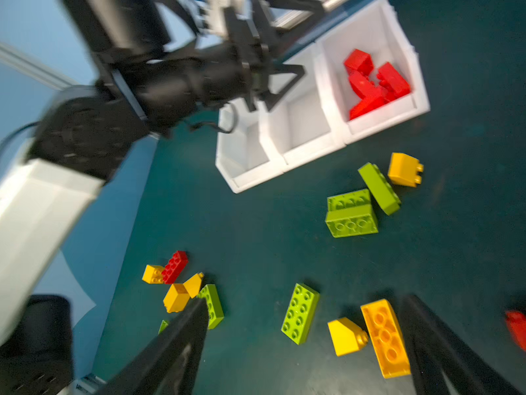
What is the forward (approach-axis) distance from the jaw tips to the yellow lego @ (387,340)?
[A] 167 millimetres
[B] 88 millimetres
[B] 88 millimetres
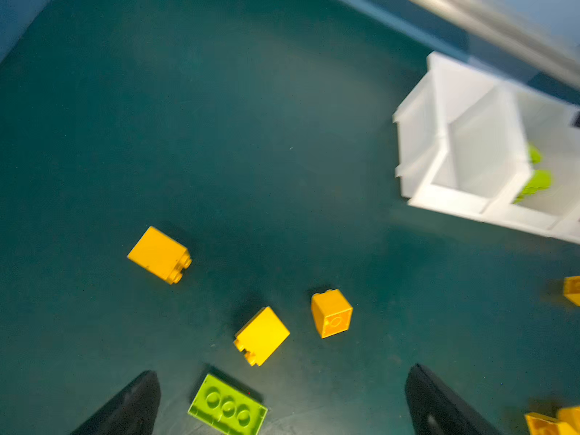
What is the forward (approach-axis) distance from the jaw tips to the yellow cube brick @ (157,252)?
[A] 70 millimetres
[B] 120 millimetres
[B] 120 millimetres
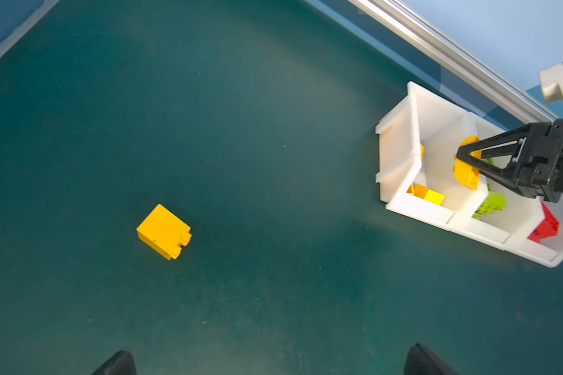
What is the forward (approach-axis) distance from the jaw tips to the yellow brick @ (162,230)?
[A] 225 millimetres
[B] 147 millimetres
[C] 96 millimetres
[B] 147 millimetres
